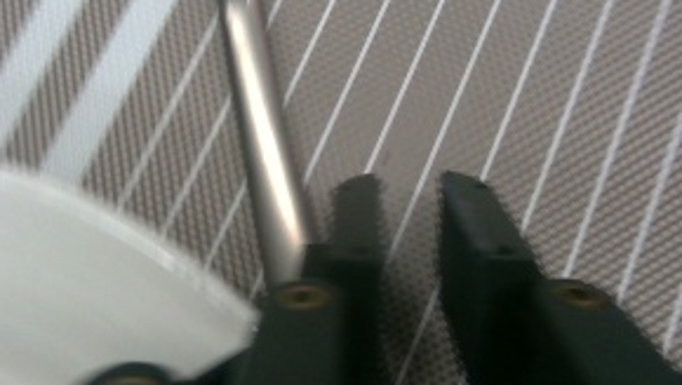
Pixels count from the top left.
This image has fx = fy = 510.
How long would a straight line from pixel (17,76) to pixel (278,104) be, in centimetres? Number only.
6.8

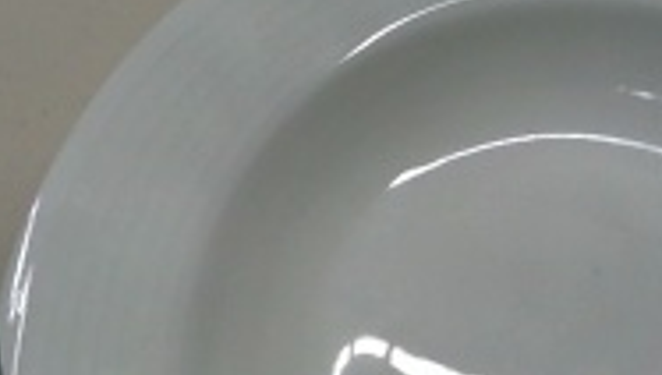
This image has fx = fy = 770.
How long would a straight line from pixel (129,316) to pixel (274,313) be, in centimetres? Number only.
3.0

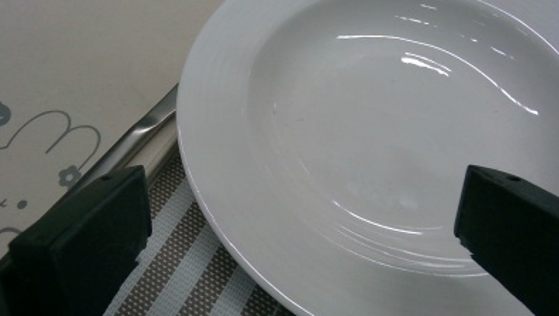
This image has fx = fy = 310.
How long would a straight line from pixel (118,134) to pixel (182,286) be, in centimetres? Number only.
8.7

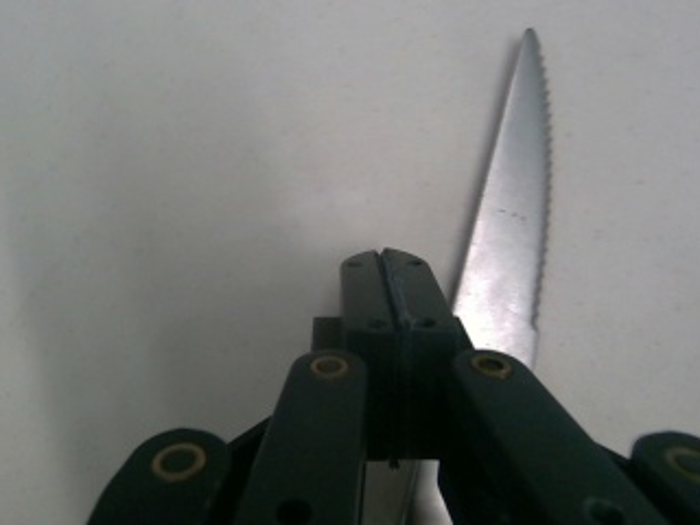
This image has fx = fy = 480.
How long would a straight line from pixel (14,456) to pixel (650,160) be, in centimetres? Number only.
16.5

